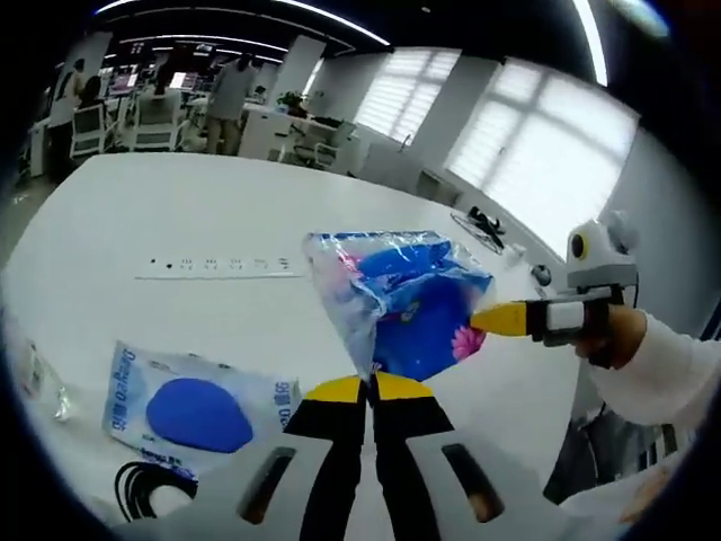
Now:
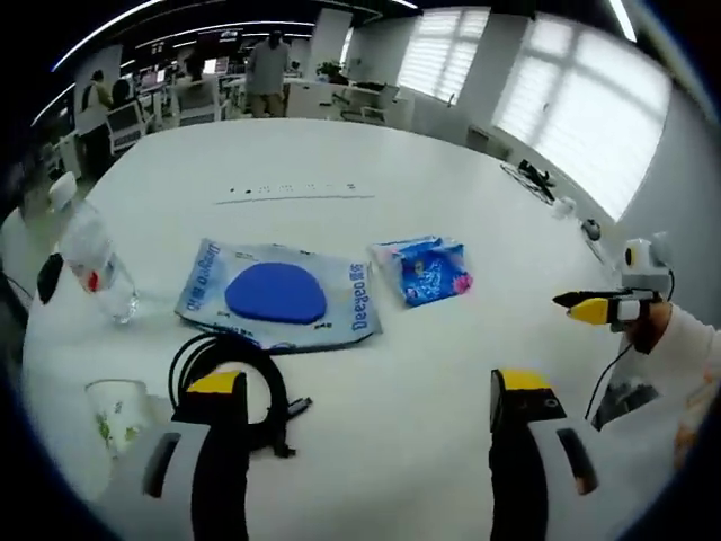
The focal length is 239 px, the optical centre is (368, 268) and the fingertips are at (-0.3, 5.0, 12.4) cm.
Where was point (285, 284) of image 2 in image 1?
[205, 406]
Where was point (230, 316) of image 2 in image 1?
[155, 440]
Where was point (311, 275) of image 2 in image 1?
[231, 396]
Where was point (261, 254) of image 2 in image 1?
[178, 366]
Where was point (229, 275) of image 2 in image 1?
[148, 390]
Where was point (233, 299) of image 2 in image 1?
[155, 420]
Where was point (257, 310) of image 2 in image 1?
[180, 436]
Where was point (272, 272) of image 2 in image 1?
[190, 389]
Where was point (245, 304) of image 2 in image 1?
[167, 428]
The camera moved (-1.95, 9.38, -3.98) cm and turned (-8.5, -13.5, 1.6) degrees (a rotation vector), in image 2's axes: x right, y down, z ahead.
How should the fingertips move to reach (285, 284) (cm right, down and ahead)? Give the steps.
Match in image 1: (205, 406)
Lens distortion: too large to triangulate
Depth by eye ≈ 25.0 cm
Right of the camera ≈ -9.1 cm
Down from the camera ≈ 1.7 cm
Offset = (right, down, depth) - fingertips = (-9.1, 1.7, 25.0) - (-0.3, 5.0, 12.4) = (-8.8, -3.3, 12.6) cm
Between the fingers? no
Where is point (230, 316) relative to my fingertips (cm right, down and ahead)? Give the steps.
Match in image 1: (155, 440)
Lens distortion: too large to triangulate
Depth by eye ≈ 20.9 cm
Right of the camera ≈ -14.0 cm
Down from the camera ≈ 4.8 cm
Offset = (right, down, depth) - fingertips = (-14.0, 4.8, 20.9) - (-0.3, 5.0, 12.4) = (-13.7, -0.2, 8.5) cm
Between the fingers? no
